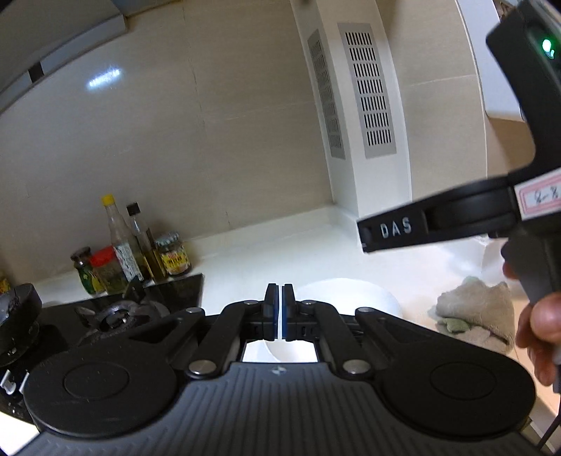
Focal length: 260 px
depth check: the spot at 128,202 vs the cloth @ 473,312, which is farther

spot at 128,202

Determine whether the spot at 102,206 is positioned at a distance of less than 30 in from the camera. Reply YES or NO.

YES

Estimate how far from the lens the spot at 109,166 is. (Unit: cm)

54.4

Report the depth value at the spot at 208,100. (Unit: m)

0.532

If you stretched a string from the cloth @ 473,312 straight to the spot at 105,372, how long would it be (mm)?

357

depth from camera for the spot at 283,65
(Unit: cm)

51.4

